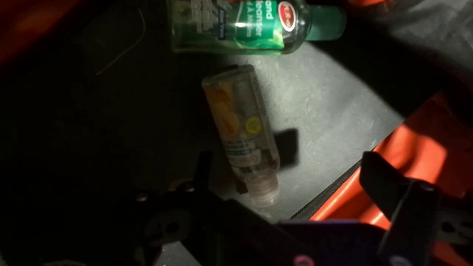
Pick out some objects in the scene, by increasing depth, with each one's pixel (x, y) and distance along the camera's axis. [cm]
1. clear plastic bottle: [234, 96], 16.1 cm
2. green hand cleanser bottle: [273, 27], 16.5 cm
3. orange bag: [431, 146], 23.6 cm

